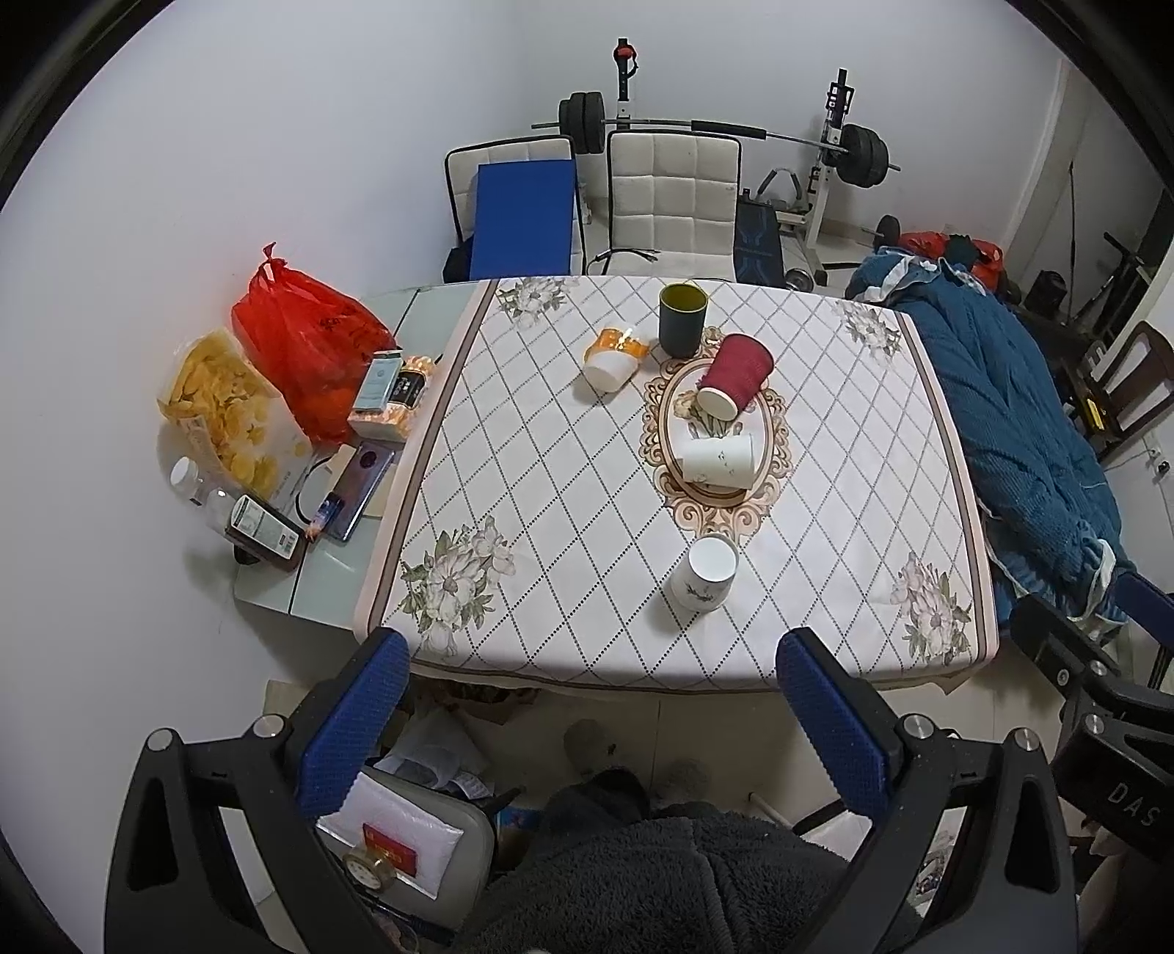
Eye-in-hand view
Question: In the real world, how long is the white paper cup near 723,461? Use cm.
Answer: 9.3 cm

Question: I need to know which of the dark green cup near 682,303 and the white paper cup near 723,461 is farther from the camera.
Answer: the dark green cup

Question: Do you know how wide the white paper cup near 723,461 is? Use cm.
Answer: 5.8 cm

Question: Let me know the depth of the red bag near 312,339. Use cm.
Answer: 57.2 cm

